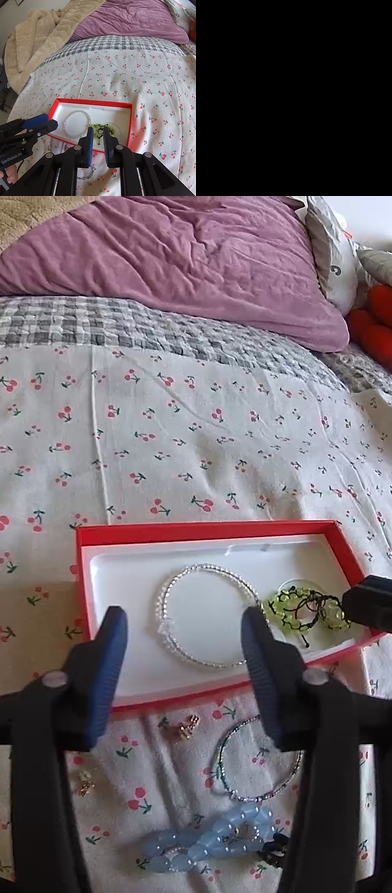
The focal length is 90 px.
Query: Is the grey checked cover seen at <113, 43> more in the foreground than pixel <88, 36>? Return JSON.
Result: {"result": true}
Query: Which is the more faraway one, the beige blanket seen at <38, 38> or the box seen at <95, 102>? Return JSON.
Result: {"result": "beige blanket"}
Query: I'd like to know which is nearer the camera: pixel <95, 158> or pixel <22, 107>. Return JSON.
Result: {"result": "pixel <95, 158>"}
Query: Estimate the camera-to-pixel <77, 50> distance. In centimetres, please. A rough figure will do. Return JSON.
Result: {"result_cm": 38}
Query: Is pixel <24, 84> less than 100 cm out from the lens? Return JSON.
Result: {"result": true}
